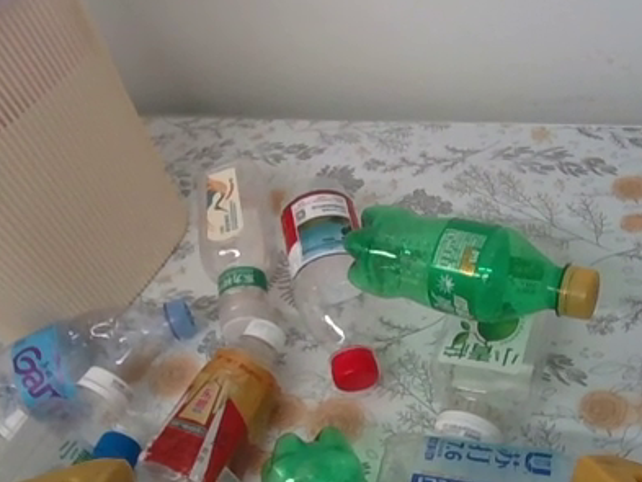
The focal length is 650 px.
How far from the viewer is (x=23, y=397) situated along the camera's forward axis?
1.601 feet

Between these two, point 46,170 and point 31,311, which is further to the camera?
point 31,311

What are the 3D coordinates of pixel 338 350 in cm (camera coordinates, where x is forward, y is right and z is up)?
(44.1, 1.3, -7.5)

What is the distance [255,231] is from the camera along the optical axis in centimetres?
53.0

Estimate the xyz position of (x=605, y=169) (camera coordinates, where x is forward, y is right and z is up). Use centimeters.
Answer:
(53.0, 23.9, 6.0)

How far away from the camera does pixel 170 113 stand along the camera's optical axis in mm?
871

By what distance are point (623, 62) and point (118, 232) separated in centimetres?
47.4

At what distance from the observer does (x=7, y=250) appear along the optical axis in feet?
1.585

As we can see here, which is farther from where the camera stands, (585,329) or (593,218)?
(593,218)

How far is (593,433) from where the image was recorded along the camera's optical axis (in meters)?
0.385

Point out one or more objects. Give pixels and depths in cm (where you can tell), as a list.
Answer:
- green bottle (463, 265): 38.0 cm
- red-labelled bottle (209, 428): 40.3 cm
- clear bottle (71, 355)

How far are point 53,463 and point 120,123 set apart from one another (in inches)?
10.49

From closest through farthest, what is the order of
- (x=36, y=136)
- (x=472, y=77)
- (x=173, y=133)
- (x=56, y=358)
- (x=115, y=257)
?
(x=36, y=136), (x=56, y=358), (x=115, y=257), (x=472, y=77), (x=173, y=133)

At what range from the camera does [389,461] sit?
1.156 ft

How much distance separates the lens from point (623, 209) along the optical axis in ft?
1.628

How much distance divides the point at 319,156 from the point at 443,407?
0.319 meters

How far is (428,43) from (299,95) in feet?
0.588

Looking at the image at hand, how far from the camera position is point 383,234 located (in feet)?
1.381
